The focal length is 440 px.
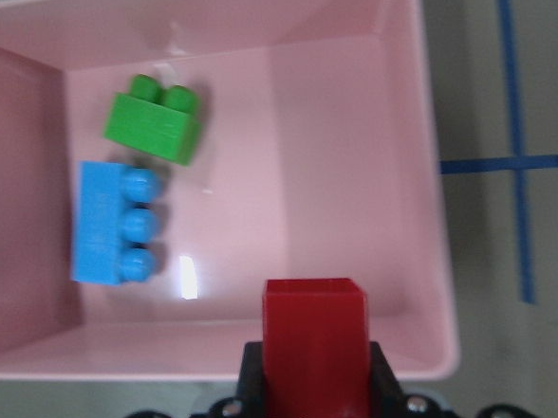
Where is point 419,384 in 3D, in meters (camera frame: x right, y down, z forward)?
(0.107, 0.134, 0.335)

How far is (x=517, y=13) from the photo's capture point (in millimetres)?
333

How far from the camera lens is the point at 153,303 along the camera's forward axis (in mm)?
372

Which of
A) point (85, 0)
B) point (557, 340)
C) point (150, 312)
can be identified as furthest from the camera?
point (150, 312)

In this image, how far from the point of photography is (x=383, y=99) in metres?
0.345

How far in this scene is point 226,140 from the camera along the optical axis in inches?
14.30

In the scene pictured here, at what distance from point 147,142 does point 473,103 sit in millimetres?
251

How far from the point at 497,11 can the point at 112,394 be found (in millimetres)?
439

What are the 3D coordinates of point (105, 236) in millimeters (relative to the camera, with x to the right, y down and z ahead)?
(-135, 21, 344)

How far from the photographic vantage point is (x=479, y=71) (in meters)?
0.336

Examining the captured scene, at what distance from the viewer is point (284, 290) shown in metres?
0.137

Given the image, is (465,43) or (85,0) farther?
(465,43)

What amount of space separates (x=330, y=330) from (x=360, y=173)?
22.8 cm

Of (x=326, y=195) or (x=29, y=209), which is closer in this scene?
(x=326, y=195)

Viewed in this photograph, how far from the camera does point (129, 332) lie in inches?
14.20

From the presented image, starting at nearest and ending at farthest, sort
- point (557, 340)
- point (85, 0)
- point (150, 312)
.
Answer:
point (85, 0) < point (557, 340) < point (150, 312)

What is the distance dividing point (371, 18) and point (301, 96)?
0.077 meters

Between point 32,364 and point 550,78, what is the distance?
423 millimetres

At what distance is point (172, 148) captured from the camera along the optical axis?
0.337m

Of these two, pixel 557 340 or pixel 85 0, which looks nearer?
pixel 85 0

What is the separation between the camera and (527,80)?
330 millimetres

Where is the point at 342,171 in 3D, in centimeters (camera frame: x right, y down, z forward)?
(5.0, -3.0, 34.8)

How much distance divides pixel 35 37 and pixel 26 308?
0.211m
